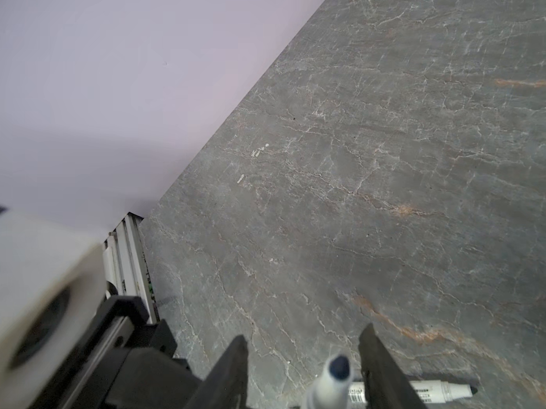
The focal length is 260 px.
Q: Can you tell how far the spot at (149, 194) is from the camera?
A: 0.623m
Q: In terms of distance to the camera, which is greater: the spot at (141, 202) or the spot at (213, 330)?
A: The spot at (141, 202)
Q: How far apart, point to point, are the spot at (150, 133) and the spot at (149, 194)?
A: 0.132m
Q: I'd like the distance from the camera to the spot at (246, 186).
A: 0.437m
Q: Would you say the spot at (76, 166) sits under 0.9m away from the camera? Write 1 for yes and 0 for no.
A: 1
